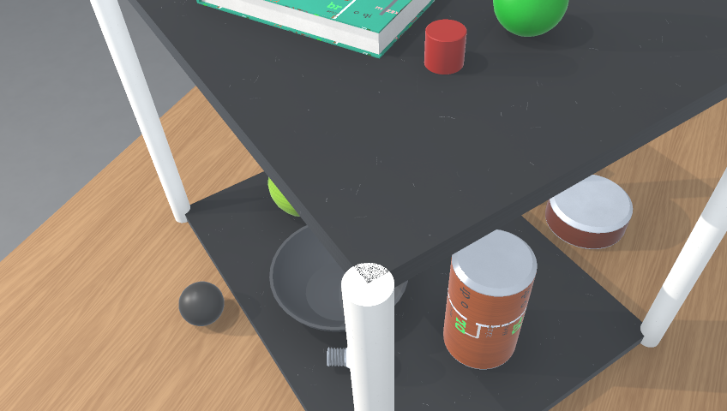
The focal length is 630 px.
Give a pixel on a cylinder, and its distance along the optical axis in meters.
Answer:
(445,46), 0.315 meters

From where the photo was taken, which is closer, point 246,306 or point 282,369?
point 282,369

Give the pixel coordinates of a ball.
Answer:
(201, 303)

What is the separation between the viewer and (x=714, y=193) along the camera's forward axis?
44.5 cm

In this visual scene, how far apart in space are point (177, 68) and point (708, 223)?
6.822 feet

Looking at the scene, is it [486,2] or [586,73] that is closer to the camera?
[586,73]

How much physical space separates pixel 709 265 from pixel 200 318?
511 mm

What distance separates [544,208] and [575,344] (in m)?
0.180

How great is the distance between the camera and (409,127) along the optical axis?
301mm

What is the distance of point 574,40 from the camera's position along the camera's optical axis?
0.345 metres

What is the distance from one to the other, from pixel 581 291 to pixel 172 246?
42.9 cm

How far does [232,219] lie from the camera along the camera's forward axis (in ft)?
2.260

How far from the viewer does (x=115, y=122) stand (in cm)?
205.6

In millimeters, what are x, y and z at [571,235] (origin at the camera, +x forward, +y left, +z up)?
(651, -216, -32)

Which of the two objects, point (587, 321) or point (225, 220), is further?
point (225, 220)

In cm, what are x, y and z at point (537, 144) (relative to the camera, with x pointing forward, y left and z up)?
(28.9, -8.1, 2.8)

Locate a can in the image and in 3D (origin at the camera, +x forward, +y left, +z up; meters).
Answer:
(590, 213), at (0.647, -0.234, -0.008)

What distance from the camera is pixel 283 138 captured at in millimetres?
298

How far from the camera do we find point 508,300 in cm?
47.4

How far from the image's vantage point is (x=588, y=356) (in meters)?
0.561
